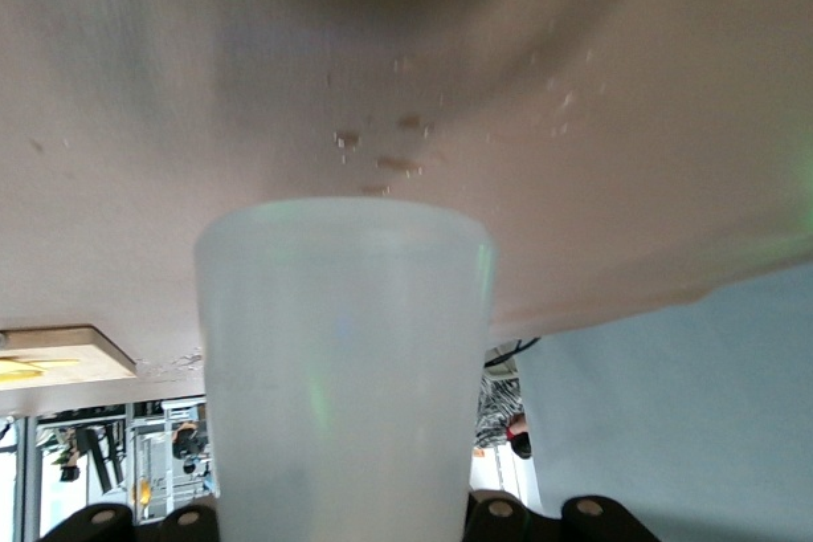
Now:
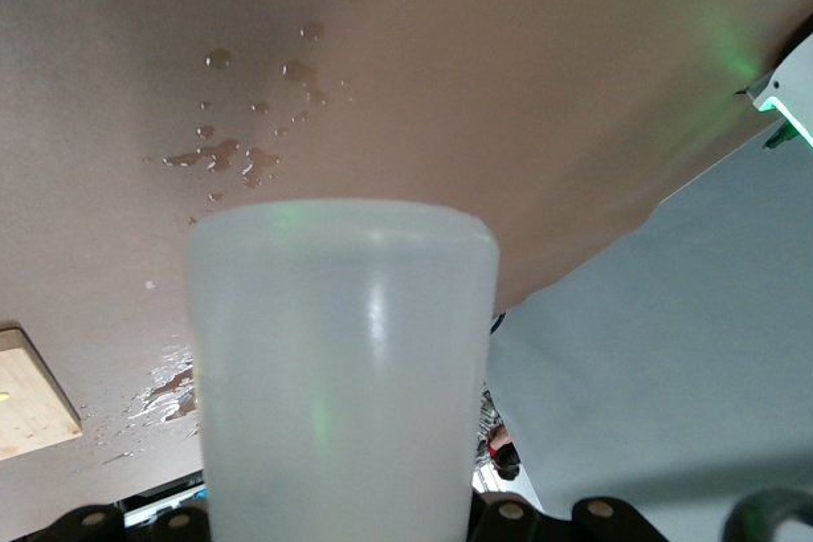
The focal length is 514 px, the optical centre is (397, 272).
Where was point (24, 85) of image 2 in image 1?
[108, 236]
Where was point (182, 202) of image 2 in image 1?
hidden
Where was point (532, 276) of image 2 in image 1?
[571, 318]
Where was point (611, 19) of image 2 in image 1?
[649, 204]
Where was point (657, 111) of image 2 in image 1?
[708, 244]
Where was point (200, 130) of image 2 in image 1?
hidden
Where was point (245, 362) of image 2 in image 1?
moved
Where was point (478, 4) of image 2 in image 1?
[507, 201]
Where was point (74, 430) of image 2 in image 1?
[129, 374]
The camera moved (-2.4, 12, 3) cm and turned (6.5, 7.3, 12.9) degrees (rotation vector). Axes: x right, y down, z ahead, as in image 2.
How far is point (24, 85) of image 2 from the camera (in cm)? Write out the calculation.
Same point in image 1: (108, 236)
Lens distortion: small
Corrected for the turn = (108, 236) rotated by (-6.5, -7.3, -12.9) degrees = (19, 373)
Disparity in y = 373 - 85 = 288 px
Pixels from centre = 373 - 272 = 101 px
Depth = (focal length × move down - pixels from centre × move ahead) / disparity = (514 × 12 - 101 × 3) / 288 = (6168 - 303) / 288 = 5865 / 288 = 20.4 cm
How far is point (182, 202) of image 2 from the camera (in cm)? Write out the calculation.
Same point in image 1: hidden, so can't triangulate
Depth ≈ 31.1 cm
